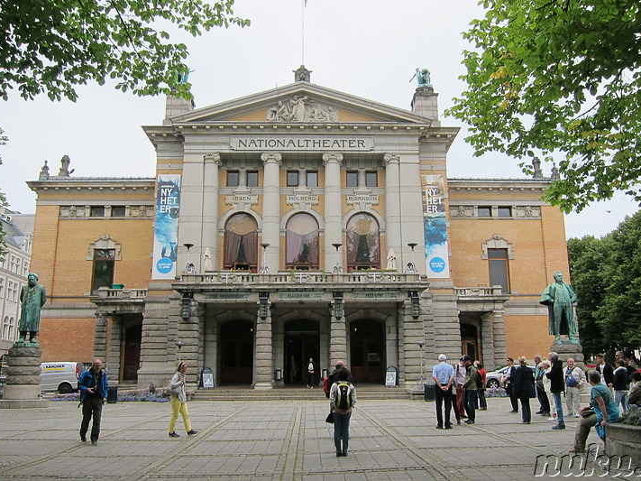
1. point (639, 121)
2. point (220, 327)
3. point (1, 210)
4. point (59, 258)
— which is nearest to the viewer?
point (639, 121)

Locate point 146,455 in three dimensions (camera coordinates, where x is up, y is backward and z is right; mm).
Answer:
(-4353, -12169, -3527)

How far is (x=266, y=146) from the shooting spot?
38.4m

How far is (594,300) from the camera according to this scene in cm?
5472

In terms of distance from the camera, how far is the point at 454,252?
43.3 m

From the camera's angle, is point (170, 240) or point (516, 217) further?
point (516, 217)

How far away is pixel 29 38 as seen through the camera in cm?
1107

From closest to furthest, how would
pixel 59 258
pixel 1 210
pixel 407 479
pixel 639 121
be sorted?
pixel 407 479 < pixel 639 121 < pixel 59 258 < pixel 1 210

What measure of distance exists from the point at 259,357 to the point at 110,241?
1715cm

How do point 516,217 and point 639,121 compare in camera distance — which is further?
point 516,217

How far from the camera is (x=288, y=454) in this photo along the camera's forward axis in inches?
469

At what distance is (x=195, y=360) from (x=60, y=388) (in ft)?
29.0

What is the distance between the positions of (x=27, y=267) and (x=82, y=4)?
76.4m

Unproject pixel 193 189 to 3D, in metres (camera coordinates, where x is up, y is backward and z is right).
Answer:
(3.20, -37.95, -8.05)

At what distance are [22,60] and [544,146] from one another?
36.2ft

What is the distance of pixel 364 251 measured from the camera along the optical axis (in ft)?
125

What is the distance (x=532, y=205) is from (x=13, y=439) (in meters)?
38.3

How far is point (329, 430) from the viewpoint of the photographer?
15.8 m

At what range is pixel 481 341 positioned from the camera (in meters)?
39.5

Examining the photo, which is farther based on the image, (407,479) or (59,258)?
(59,258)

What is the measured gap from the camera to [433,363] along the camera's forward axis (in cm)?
3493

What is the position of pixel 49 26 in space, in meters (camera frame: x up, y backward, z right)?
(3.90, -11.00, -4.95)

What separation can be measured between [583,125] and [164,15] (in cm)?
941
